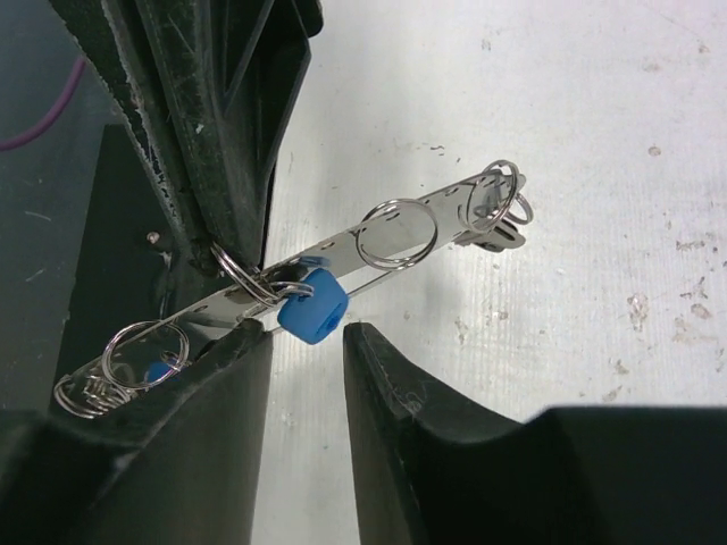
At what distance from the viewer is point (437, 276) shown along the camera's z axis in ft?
1.025

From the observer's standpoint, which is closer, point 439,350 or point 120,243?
point 439,350

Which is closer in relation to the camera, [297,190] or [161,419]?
[161,419]

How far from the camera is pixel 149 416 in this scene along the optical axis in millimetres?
74

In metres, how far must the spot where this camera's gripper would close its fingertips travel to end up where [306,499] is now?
0.182

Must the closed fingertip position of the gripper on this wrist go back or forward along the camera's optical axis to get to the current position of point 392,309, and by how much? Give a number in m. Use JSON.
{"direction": "forward", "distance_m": 0.162}

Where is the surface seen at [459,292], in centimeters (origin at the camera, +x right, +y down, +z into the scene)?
(5.8, 1.2, 30.9)

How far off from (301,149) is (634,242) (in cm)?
21.7

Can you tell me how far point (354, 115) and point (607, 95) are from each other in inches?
6.40

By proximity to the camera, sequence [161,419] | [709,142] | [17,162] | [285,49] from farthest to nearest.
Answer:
[17,162], [709,142], [285,49], [161,419]

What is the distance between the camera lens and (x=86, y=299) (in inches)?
12.88

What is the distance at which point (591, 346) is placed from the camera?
0.296 metres

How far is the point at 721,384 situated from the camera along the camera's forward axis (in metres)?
0.286

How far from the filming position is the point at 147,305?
0.322 metres

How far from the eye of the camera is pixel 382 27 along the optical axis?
1.172ft

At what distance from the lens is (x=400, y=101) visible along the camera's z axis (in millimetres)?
342

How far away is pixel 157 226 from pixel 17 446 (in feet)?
1.071

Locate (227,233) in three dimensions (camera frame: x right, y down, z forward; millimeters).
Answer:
(-31, -9, 110)

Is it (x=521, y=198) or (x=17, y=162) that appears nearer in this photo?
(x=521, y=198)

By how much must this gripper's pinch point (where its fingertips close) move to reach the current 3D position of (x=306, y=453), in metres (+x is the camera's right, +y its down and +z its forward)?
(-0.017, 0.091, 0.146)

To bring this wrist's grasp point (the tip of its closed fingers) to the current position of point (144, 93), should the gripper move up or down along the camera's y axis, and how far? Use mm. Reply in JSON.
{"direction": "up", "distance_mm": 56}

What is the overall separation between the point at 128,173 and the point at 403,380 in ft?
1.055

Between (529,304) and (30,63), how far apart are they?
426 mm

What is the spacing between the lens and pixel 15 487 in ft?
0.111

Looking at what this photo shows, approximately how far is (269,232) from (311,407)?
0.386 feet

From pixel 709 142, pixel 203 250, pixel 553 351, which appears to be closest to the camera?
pixel 203 250

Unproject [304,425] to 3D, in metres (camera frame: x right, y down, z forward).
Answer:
(-0.036, 0.093, 0.298)
